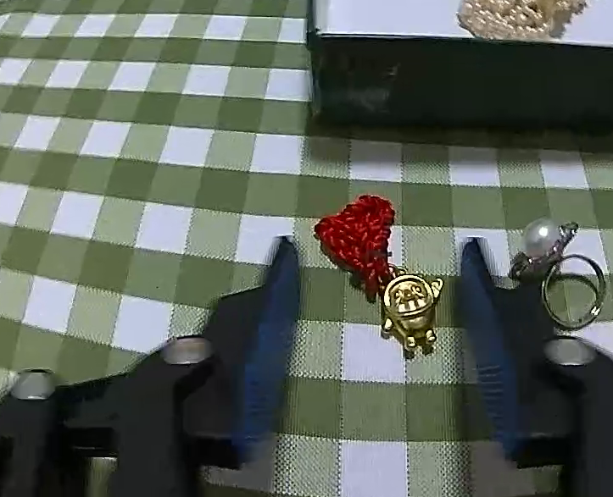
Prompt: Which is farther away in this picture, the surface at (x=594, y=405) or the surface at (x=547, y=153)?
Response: the surface at (x=547, y=153)

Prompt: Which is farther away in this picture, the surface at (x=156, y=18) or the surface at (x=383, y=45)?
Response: the surface at (x=156, y=18)

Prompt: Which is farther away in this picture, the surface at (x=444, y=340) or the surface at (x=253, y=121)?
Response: the surface at (x=253, y=121)

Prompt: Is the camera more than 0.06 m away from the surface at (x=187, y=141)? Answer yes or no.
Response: yes

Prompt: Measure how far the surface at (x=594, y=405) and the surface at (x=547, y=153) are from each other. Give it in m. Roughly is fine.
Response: 0.10 m

